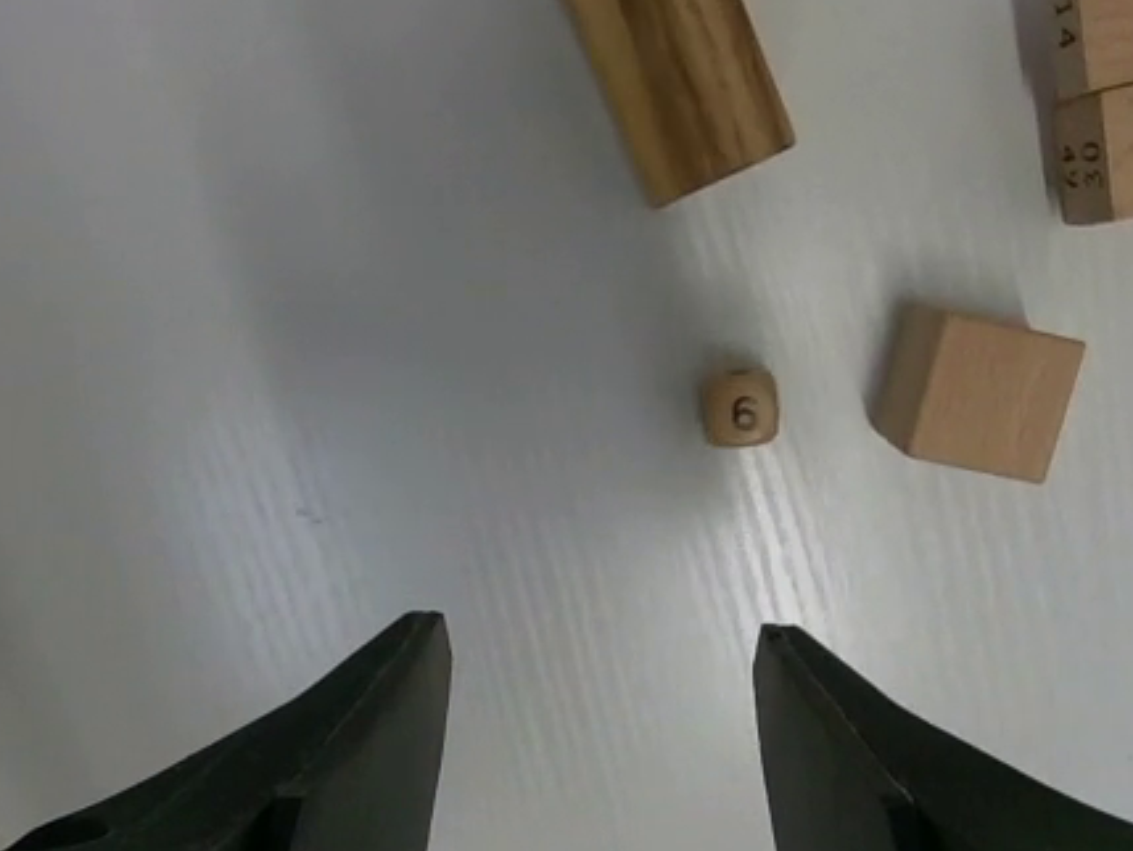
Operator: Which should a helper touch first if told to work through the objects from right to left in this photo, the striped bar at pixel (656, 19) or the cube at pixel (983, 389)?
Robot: The cube.
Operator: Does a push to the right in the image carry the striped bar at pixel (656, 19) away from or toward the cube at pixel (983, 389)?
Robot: Toward.
